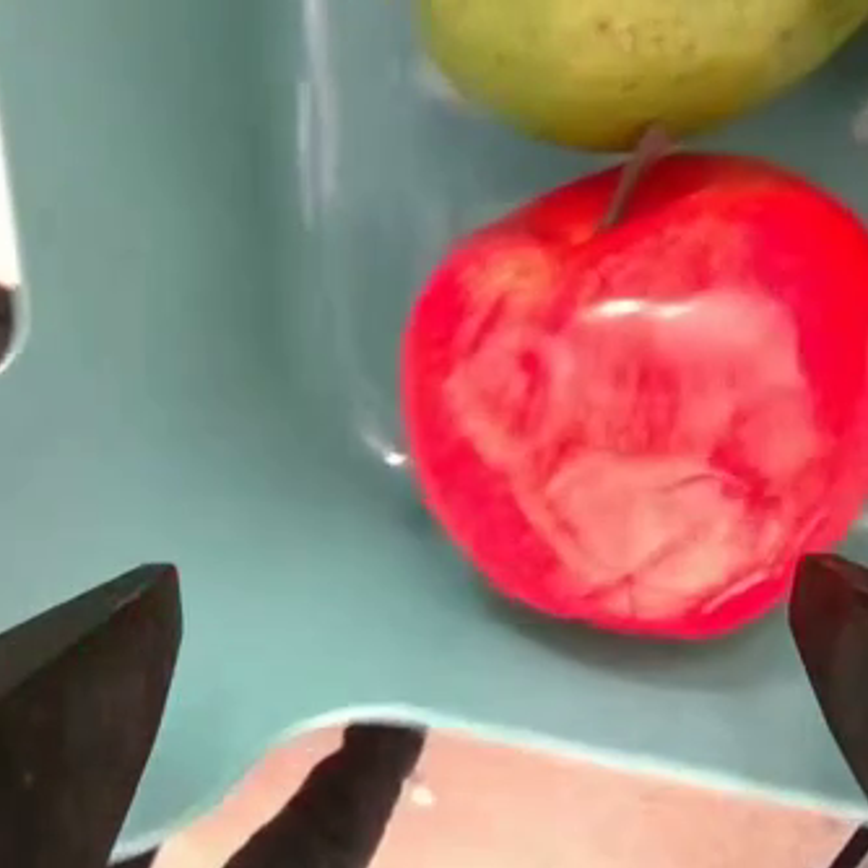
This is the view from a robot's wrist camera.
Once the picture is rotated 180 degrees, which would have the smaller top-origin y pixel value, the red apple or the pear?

The red apple

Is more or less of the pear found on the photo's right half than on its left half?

More

